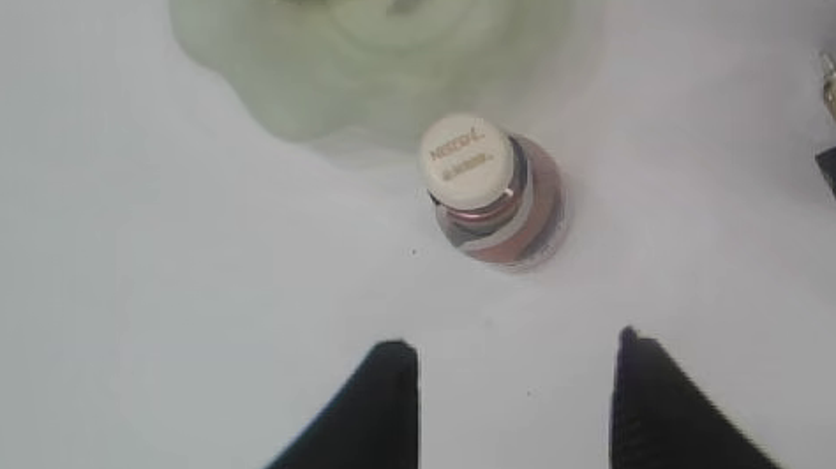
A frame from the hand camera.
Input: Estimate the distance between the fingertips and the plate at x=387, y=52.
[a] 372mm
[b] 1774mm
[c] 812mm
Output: a
